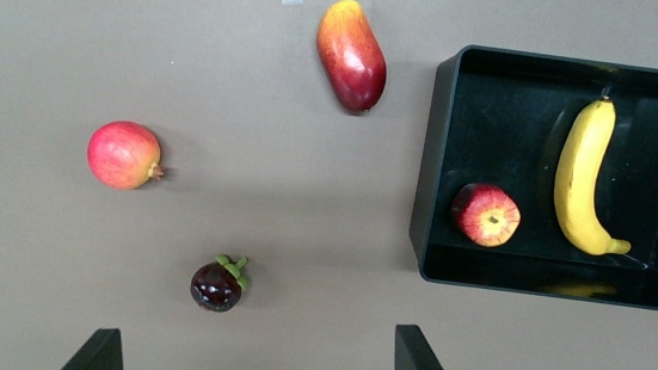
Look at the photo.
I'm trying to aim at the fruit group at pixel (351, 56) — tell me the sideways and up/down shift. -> 7.4 centimeters right; 14.5 centimeters up
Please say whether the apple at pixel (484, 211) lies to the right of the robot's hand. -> Yes
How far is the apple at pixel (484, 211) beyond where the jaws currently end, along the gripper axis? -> 33.4 centimeters
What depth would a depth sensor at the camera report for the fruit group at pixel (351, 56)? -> 48.4 centimeters
